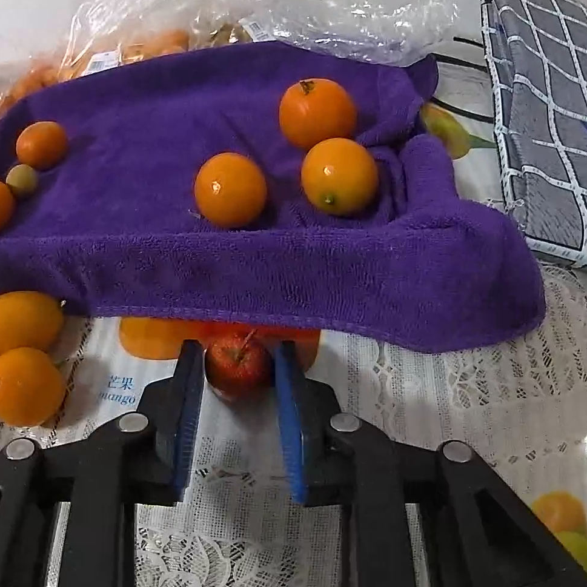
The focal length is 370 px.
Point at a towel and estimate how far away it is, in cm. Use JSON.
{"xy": [431, 272], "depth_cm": 10.4}
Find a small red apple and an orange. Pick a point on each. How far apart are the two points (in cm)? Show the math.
Small red apple: pixel (236, 362), depth ~ 11.3 cm
Orange: pixel (229, 184), depth ~ 15.5 cm
Difference in the image plane ~ 6.3 cm
Depth difference = 15.5 - 11.3 = 4.2 cm
Distance = sqrt(difference in the image plane**2 + depth difference**2) = sqrt(6.3**2 + 4.2**2) = 7.6 cm
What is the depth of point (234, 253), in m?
0.121
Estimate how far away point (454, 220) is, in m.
0.104
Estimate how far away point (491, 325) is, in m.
0.109
